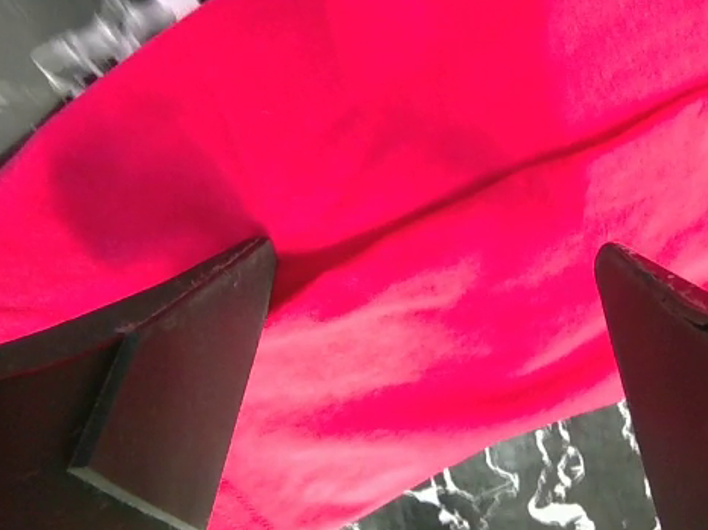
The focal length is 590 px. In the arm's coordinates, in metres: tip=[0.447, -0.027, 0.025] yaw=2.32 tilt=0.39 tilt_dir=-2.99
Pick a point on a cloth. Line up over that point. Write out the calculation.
Cloth: pixel (635, 29)
Going straight down, the gripper lands at: (432, 256)
Gap right in the picture ≈ 0.049 m
Gap up in the picture ≈ 0.054 m
Picture right, in the arm's axes = (cos(yaw), sin(yaw)) = (cos(2.32), sin(2.32)) = (-0.681, 0.732)
Picture up, in the arm's axes = (-sin(yaw), cos(yaw)) = (-0.732, -0.681)
Move = gap right × picture right + gap up × picture up = 0.049 × (-0.681, 0.732) + 0.054 × (-0.732, -0.681) = (-0.073, -0.001) m
Target = tip + move = (0.447, -0.027) + (-0.073, -0.001) = (0.374, -0.028) m
Length of the move = √((-0.073)² + (-0.001)²) = 0.073 m
Lined up before the move (within 0.02 m)? 0.073 ≥ 0.02, so no
